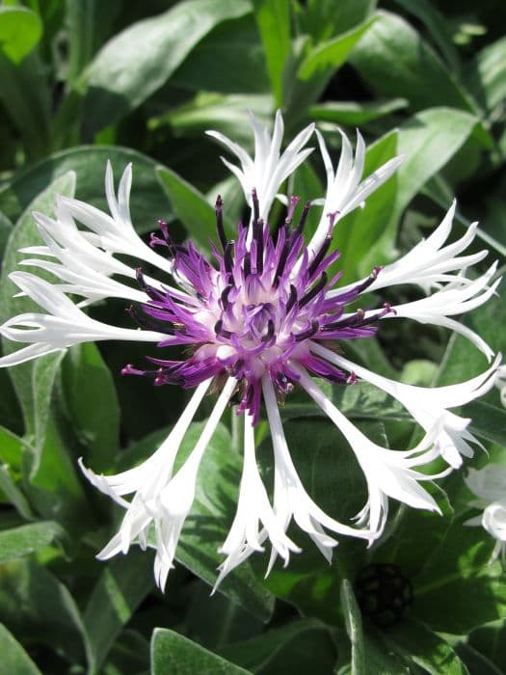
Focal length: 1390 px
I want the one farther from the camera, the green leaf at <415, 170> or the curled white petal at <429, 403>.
The green leaf, I'd say.
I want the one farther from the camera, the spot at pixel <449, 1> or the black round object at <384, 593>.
The spot at pixel <449, 1>, I'd say.
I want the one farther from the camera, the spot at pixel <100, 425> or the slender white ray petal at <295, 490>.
The spot at pixel <100, 425>, I'd say.
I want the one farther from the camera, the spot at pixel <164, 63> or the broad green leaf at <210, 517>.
The spot at pixel <164, 63>, I'd say.
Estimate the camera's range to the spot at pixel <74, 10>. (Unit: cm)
About 23.9 cm.
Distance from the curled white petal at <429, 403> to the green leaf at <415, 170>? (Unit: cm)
About 5.8 cm.
